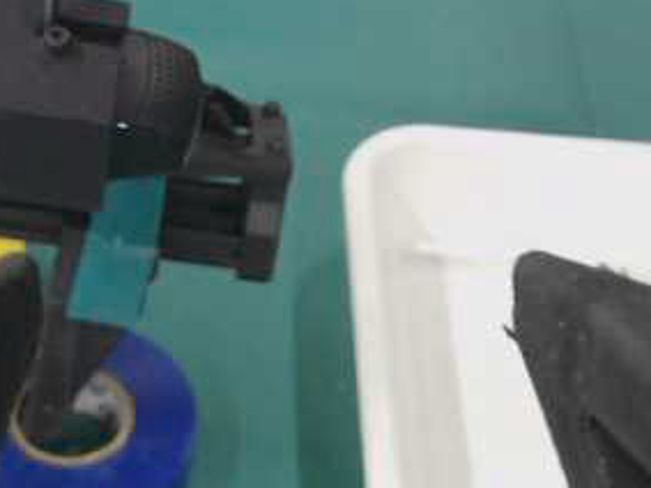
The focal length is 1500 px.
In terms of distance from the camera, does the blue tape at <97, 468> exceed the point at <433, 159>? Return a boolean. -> false
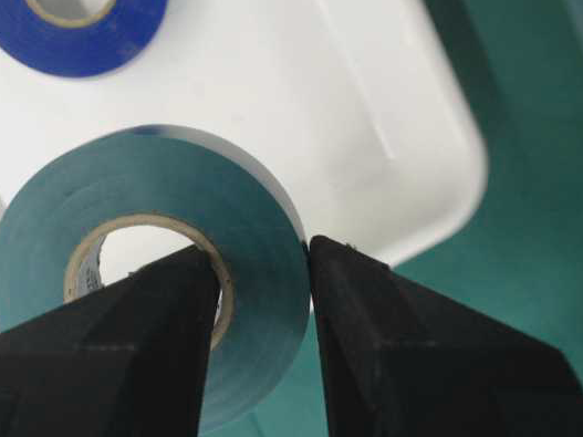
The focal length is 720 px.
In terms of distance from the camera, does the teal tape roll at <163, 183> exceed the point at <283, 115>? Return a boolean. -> false
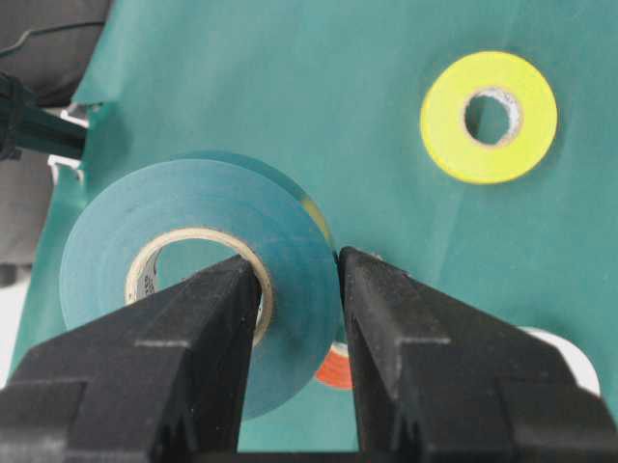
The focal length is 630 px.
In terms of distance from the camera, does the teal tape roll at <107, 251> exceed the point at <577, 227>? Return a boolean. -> false
